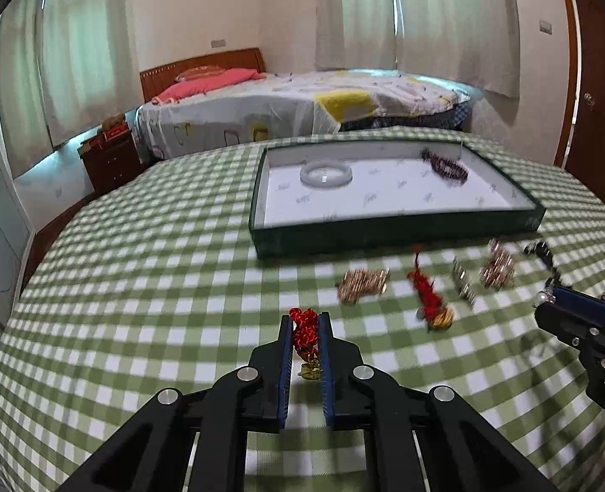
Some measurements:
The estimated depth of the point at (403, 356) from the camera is 0.146 meters.
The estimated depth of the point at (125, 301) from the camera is 0.200 meters.
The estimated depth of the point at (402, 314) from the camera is 0.171 meters.
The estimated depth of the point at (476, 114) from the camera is 1.326 meters.
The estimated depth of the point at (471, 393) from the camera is 0.116 meters.
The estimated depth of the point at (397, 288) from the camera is 0.190 meters.
